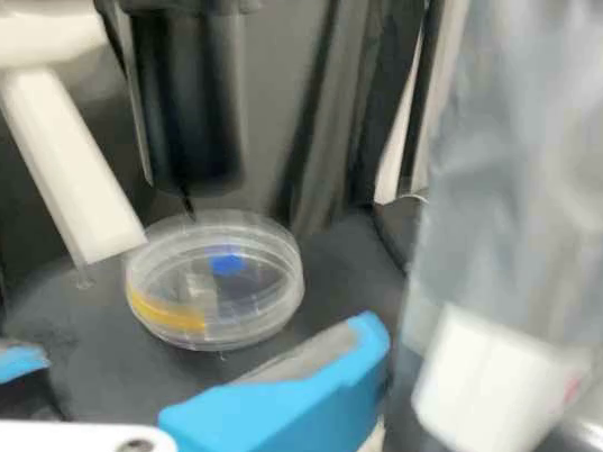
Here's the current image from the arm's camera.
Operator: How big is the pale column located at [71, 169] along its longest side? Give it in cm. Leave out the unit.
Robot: 14.2
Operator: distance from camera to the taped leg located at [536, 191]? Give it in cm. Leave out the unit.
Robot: 7.9
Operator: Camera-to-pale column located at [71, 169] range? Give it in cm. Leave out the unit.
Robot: 33.0
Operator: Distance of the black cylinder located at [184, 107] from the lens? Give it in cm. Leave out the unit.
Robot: 19.3
